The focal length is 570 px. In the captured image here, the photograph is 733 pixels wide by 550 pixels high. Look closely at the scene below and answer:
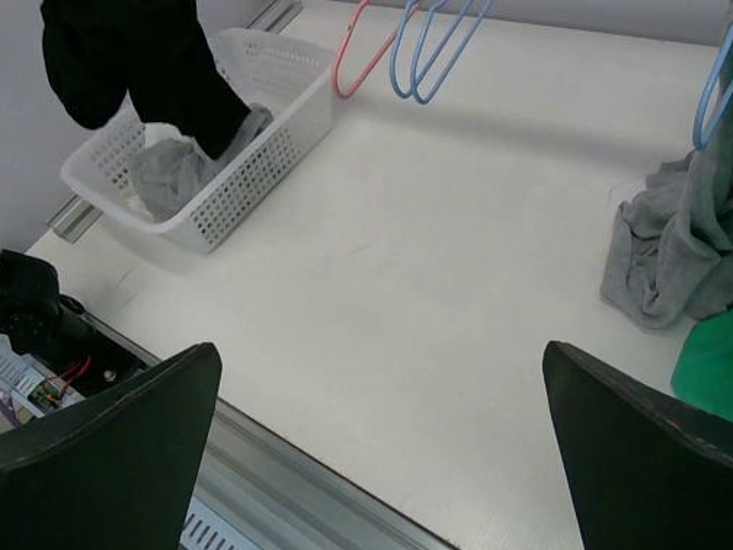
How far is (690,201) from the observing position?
0.42m

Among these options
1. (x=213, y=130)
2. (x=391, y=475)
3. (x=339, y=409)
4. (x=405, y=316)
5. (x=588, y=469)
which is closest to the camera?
(x=588, y=469)

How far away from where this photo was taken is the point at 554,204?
2.147 feet

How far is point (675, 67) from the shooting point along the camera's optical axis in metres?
0.73

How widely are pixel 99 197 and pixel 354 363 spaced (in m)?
0.39

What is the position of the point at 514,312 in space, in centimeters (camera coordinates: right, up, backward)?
(15.4, -3.9, -58.7)

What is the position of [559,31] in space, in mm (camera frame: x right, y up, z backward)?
(287, 363, -840)

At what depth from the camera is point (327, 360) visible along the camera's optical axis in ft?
2.02

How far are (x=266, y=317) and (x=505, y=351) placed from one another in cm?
27.9

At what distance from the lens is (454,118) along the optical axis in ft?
2.58

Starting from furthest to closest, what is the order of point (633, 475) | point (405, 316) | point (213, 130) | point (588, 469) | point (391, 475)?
point (213, 130), point (405, 316), point (391, 475), point (588, 469), point (633, 475)

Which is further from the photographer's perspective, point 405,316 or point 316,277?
point 316,277

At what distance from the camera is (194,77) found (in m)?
0.61

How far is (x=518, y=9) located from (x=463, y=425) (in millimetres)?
673

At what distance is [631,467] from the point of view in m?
0.10

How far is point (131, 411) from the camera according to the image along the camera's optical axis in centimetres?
10.1

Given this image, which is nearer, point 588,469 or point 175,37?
point 588,469

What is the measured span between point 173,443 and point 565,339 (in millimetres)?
496

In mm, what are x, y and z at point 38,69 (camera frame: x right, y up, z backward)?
(-481, 302, -846)

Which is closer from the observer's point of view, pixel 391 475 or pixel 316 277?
pixel 391 475

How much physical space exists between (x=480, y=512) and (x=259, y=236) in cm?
44.4

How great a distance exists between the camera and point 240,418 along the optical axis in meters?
0.60

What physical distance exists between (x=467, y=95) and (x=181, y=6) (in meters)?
0.43
